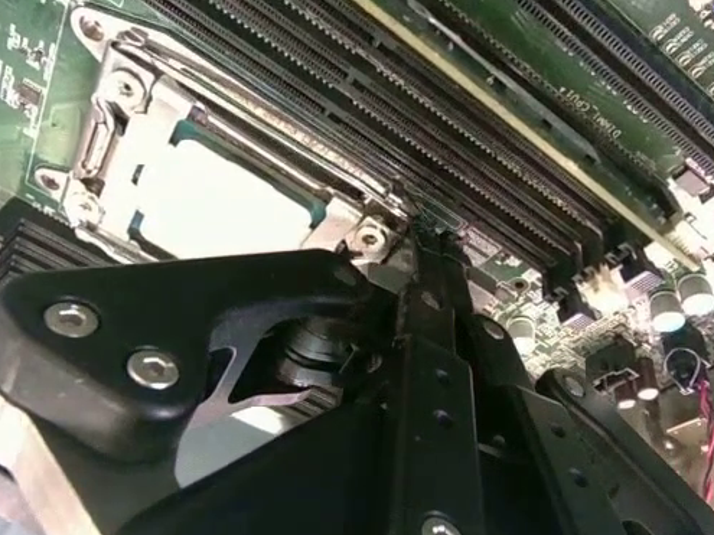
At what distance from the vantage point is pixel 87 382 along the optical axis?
0.066 metres

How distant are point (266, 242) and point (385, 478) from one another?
0.101m

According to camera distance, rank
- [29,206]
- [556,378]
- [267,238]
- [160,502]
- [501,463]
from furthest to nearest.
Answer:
[29,206], [267,238], [556,378], [501,463], [160,502]

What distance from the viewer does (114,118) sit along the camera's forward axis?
0.146 m

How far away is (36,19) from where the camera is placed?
13.7 cm

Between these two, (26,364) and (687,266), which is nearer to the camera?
(26,364)

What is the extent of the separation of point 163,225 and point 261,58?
0.060 meters

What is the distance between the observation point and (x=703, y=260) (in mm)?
144

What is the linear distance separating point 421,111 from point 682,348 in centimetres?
10.1

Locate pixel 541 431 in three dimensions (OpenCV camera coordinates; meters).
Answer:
(0.029, 0.026, 0.087)

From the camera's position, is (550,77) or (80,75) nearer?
(550,77)

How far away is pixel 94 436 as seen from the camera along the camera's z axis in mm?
68

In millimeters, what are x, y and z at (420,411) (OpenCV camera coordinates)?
(9, 20, 79)

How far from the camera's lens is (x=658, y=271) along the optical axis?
0.422ft

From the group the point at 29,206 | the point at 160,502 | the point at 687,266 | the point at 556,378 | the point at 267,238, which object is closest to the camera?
the point at 160,502

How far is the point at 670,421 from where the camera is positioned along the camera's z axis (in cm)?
17.3

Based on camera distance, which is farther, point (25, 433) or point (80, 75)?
point (80, 75)

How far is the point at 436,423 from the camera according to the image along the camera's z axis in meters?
0.078

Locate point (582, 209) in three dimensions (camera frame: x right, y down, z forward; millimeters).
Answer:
(55, -14, 137)

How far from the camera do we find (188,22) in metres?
0.128

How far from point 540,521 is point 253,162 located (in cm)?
10.8

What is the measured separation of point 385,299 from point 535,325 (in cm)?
7.1
